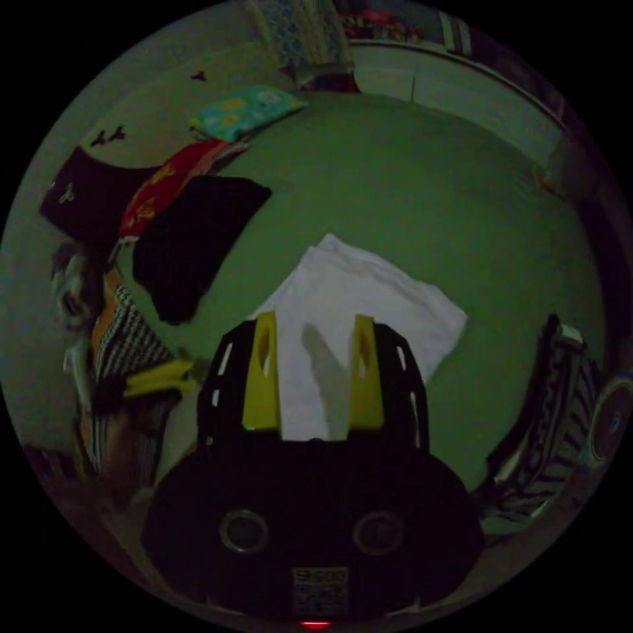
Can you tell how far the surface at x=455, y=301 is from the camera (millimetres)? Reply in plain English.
The z-distance from the camera to the surface at x=455, y=301 is 329 mm.
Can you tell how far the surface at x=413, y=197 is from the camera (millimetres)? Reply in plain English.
The z-distance from the camera to the surface at x=413, y=197 is 407 mm.
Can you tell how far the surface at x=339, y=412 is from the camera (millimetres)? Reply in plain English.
The z-distance from the camera to the surface at x=339, y=412 is 329 mm.
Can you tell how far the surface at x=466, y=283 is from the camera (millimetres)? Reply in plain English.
The z-distance from the camera to the surface at x=466, y=283 is 332 mm.
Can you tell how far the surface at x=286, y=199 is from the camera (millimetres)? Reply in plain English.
The z-distance from the camera to the surface at x=286, y=199 is 473 mm.
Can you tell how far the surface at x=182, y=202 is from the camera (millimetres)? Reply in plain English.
The z-distance from the camera to the surface at x=182, y=202 is 462 mm.
